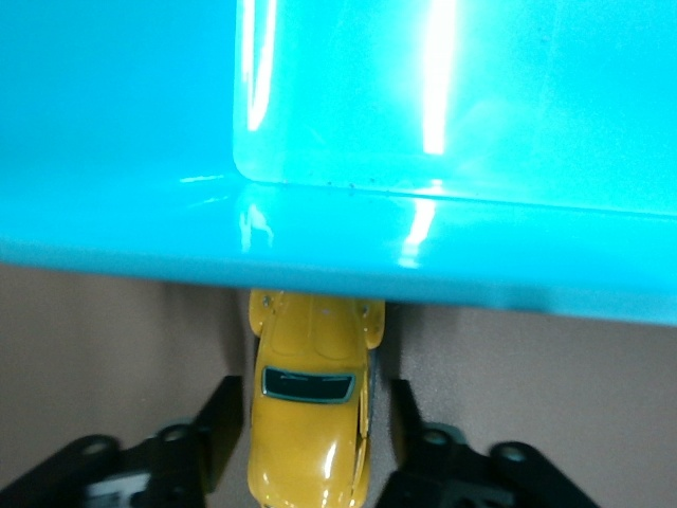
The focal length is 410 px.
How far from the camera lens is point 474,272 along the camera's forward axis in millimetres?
90

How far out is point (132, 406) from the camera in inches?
6.80

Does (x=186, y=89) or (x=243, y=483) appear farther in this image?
(x=243, y=483)

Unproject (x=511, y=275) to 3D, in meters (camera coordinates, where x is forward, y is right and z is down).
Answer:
(0.086, 0.036, 0.004)

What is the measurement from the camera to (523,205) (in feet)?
0.49

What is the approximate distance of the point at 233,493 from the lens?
0.18m

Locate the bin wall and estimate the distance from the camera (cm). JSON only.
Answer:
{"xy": [423, 254], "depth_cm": 9.9}

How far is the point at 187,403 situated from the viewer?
0.562 ft

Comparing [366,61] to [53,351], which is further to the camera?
[53,351]

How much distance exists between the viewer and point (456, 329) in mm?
159

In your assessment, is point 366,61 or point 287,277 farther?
point 366,61

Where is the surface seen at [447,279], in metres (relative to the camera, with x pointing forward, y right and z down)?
(0.087, 0.023, 0.005)

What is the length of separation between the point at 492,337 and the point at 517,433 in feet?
0.14

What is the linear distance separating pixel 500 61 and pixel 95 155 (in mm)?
130

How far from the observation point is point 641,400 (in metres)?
0.16

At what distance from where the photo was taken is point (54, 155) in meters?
0.07

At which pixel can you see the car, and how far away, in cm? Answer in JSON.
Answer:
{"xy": [312, 423], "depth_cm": 12.9}

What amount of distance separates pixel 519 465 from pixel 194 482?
0.255ft

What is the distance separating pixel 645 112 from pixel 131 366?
0.22 m
